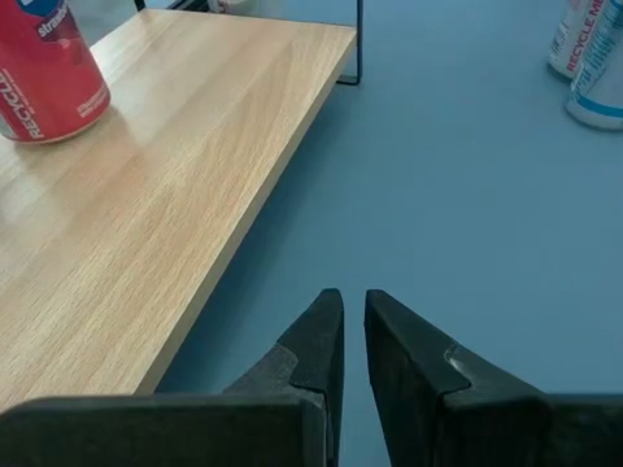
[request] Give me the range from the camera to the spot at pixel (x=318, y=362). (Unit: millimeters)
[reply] 67mm
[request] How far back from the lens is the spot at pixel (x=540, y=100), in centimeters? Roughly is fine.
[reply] 33cm
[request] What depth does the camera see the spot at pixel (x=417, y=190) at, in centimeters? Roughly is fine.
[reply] 27cm
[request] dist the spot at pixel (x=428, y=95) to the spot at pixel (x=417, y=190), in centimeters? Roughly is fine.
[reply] 11cm
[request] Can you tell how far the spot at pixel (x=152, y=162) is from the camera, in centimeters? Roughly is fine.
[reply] 23cm
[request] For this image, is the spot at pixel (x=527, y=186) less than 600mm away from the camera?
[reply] yes
